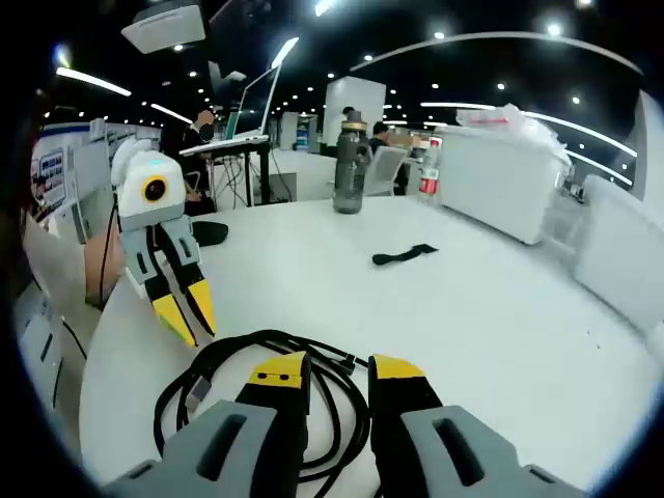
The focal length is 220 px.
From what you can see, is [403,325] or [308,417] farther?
[403,325]

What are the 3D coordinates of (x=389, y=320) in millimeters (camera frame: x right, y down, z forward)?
(42, 65, 191)

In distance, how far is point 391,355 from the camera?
0.516ft

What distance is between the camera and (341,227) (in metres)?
0.43

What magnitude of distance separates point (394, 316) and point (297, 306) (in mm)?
125

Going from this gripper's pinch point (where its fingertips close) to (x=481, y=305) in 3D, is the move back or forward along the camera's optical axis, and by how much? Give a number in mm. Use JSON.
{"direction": "forward", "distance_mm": 34}

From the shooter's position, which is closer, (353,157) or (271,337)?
(271,337)

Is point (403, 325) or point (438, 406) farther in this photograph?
point (403, 325)

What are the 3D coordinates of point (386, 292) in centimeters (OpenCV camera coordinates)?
(4.5, 4.5, 22.6)

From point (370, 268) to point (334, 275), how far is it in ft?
0.16

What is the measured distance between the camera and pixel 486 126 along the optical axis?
0.43 m

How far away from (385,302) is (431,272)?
0.06 meters

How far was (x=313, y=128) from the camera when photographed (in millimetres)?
4526

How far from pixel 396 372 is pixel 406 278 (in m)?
0.16

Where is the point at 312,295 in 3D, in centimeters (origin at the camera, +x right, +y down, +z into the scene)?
(-3.9, 5.7, 26.8)

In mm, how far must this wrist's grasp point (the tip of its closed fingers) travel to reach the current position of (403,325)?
67

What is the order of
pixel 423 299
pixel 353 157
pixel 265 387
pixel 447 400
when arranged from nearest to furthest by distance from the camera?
1. pixel 265 387
2. pixel 447 400
3. pixel 423 299
4. pixel 353 157

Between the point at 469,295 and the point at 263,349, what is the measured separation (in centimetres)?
20.8

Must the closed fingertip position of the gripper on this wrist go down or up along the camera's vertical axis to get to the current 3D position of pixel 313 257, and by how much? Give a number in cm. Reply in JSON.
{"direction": "up", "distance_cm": 4.1}

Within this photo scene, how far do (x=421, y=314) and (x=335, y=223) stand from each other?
313 mm

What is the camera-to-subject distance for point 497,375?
103mm

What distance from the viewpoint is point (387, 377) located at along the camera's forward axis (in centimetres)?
7.9

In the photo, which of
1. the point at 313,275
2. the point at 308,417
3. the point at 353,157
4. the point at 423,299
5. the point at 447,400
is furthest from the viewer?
the point at 353,157

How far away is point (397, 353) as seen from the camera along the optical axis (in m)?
0.16

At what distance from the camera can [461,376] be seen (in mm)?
117

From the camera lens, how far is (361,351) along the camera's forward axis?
17.2cm

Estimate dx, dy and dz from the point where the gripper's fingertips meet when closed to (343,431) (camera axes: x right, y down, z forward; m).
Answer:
(-0.011, 0.068, -0.016)
